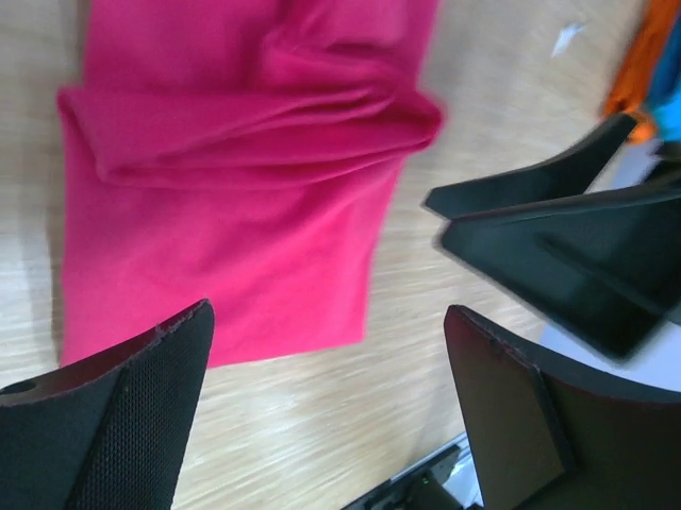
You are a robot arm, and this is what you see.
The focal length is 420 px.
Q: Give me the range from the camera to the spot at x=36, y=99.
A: Looks like 14.7 cm.
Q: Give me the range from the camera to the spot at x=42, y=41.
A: Looks like 14.2 cm.
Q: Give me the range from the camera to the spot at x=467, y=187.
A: Looks like 24.5 cm.
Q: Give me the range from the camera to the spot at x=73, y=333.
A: Looks like 17.4 cm.
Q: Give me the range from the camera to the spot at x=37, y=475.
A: Looks like 6.1 cm.
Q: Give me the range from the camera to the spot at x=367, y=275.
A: Looks like 28.3 cm.
